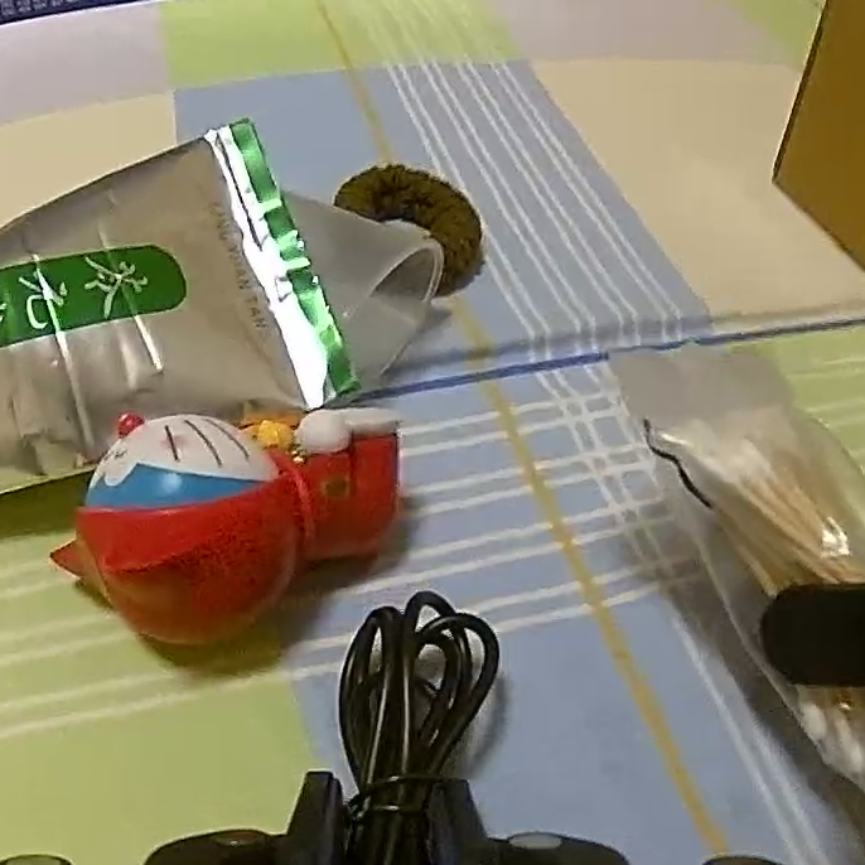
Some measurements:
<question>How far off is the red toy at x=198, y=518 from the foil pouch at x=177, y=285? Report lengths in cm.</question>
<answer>It comes to 6.5 cm.</answer>
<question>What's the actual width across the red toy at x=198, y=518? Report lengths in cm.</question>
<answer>Just about 4.2 cm.</answer>
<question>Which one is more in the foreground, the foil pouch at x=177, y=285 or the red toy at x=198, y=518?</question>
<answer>The nearer one is the red toy.</answer>
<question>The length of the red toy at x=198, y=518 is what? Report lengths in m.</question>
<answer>0.064 m, roughly.</answer>
